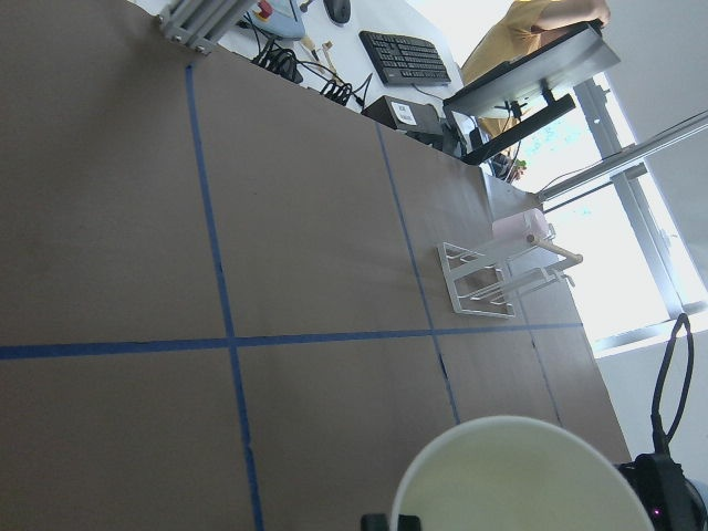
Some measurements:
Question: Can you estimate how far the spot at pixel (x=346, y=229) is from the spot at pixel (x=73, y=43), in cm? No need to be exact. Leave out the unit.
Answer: 39

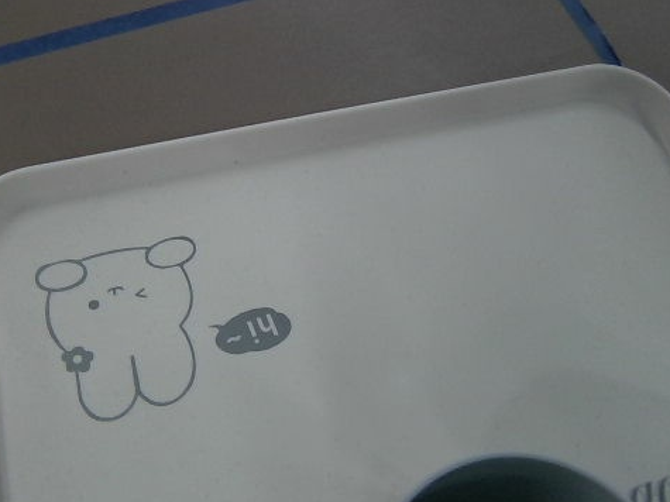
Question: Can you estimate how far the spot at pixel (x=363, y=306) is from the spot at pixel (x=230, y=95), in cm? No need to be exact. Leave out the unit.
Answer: 11

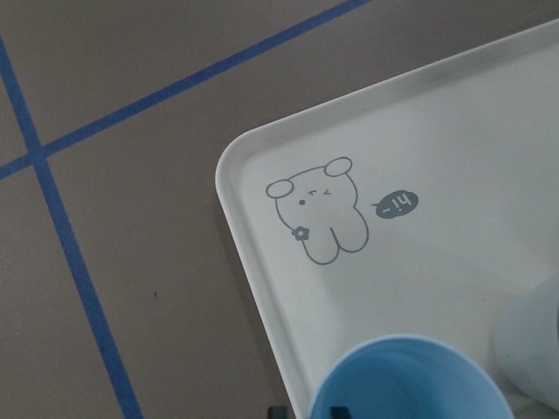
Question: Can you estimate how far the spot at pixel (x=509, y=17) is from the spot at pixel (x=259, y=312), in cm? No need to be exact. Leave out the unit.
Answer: 28

